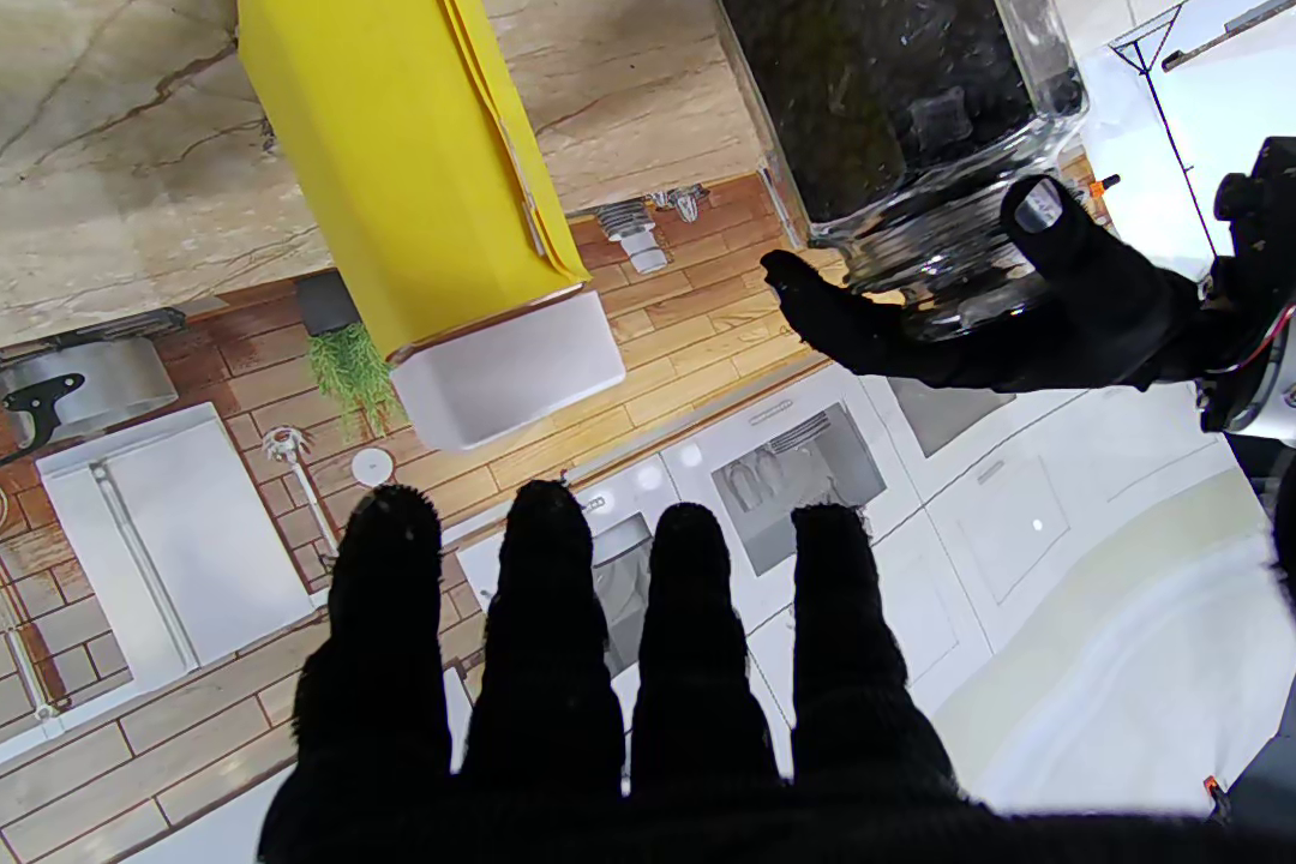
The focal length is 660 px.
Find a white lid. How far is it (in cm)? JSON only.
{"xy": [509, 365], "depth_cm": 19.1}
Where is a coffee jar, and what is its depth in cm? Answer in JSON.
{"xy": [898, 113], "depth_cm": 21.4}
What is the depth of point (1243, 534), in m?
1.128
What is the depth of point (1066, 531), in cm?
94.1
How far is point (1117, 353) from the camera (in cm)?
23.9
